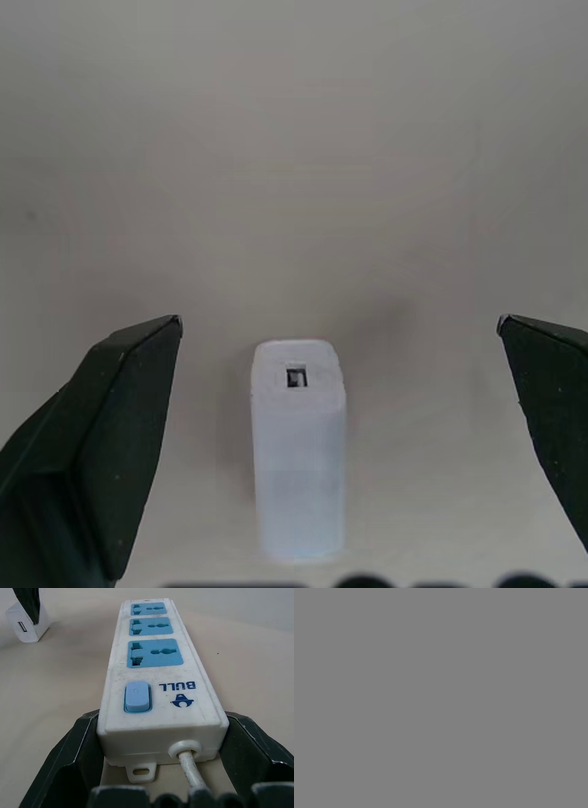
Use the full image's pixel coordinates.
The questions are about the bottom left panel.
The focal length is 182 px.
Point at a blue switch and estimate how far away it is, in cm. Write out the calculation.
Location: (136, 697)
Edge pixels: (124, 697), (150, 697)
Apparent size = 150 - 124 = 26 px
Actual size: about 1.2 cm
Depth = focal length * actual size / apparent size = 182 * 1.2 / 26 = 8.4 cm
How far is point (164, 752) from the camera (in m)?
0.082
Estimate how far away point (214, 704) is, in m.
0.079
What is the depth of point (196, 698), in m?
0.082
